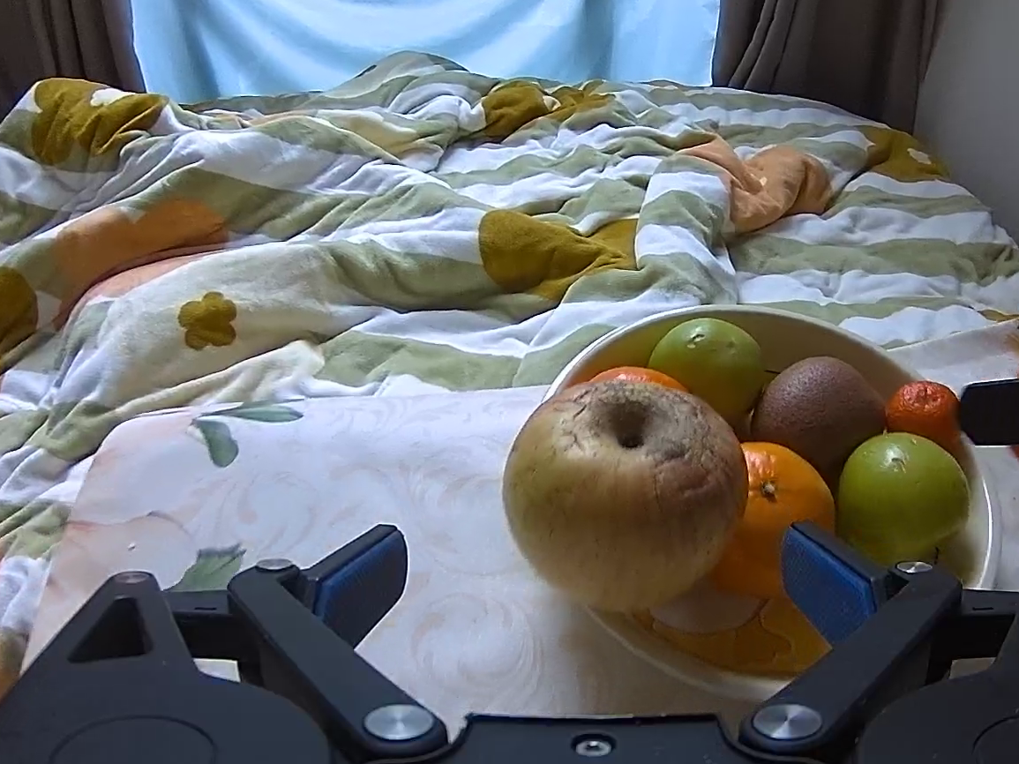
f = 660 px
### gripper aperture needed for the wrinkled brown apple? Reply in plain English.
Maybe 6.5cm.

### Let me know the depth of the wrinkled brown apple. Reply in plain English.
Close to 16.6cm.

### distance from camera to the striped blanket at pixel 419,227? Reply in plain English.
Roughly 67.4cm from the viewpoint.

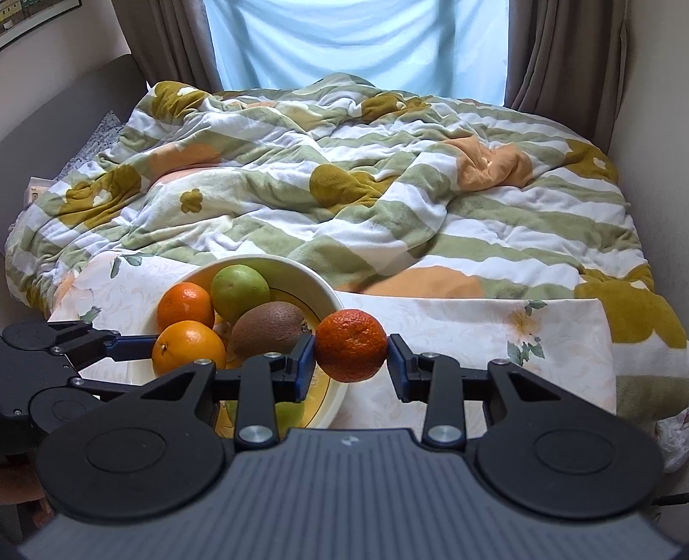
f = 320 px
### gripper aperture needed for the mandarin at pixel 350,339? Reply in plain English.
Maybe 2.9cm.

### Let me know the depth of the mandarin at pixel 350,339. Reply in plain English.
Close to 12.4cm.

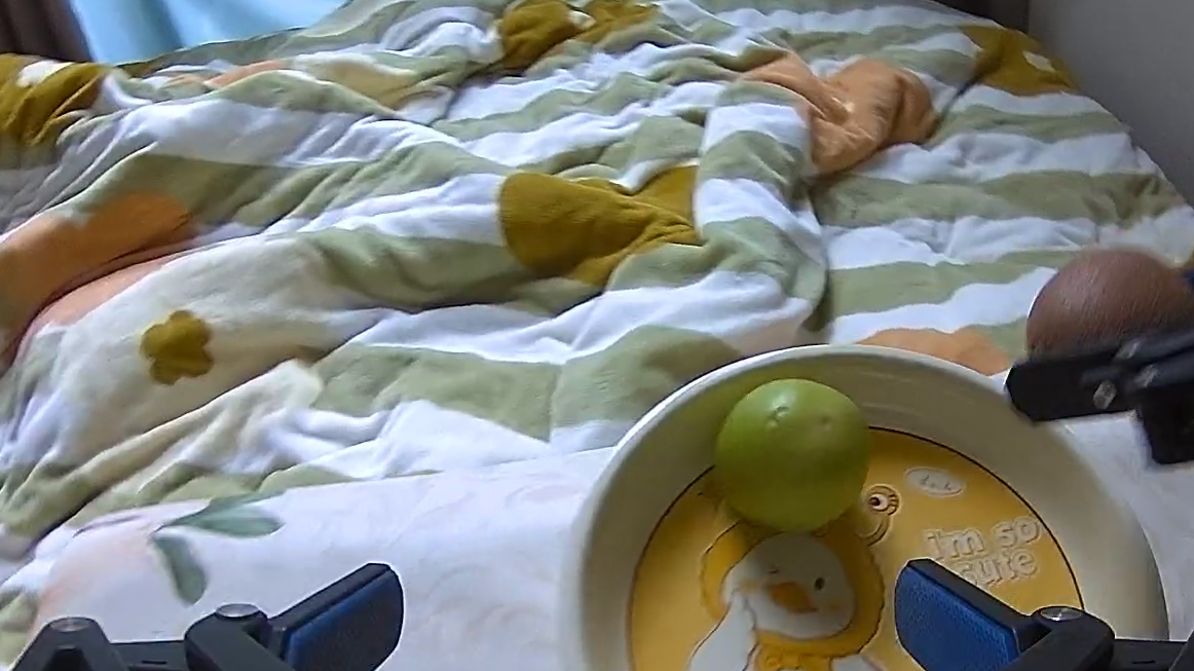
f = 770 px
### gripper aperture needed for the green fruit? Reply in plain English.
Maybe 4.8cm.

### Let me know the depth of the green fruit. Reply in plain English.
Close to 23.3cm.

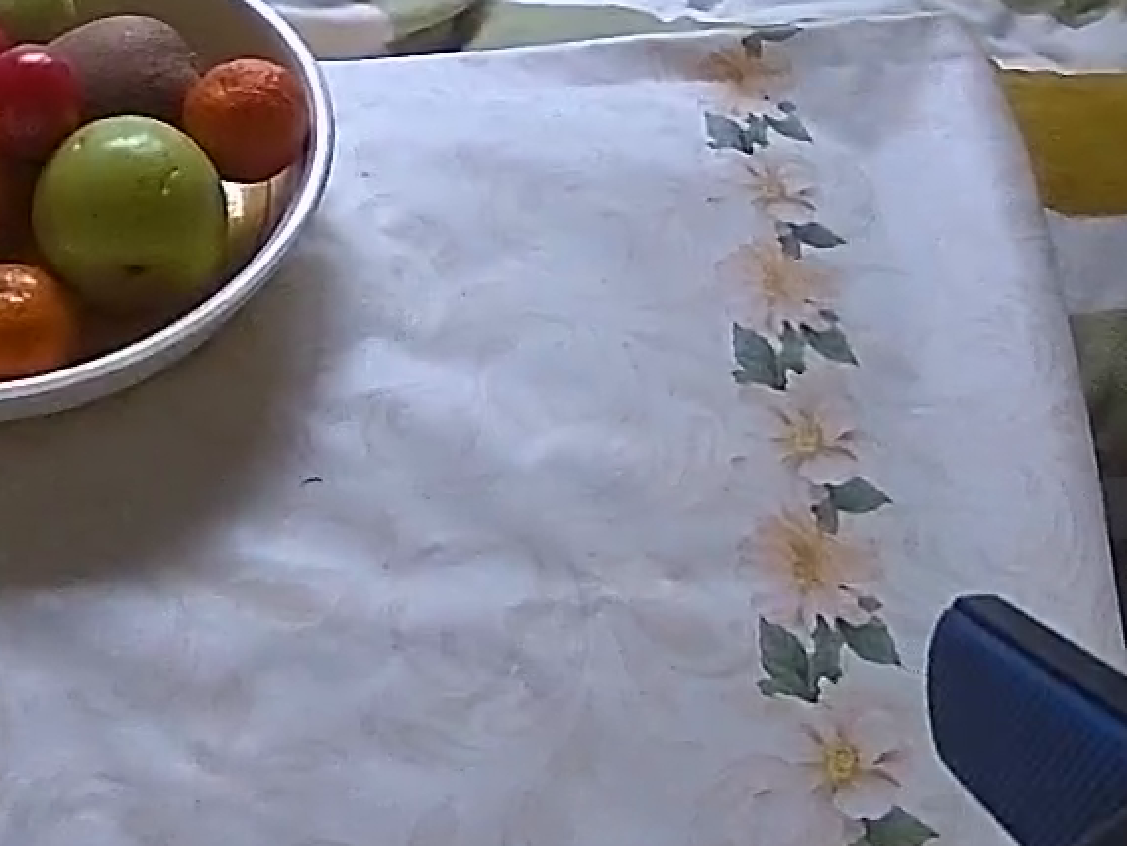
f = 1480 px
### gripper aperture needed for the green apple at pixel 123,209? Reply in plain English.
Maybe 5.1cm.

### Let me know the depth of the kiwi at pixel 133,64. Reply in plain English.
Close to 41.7cm.

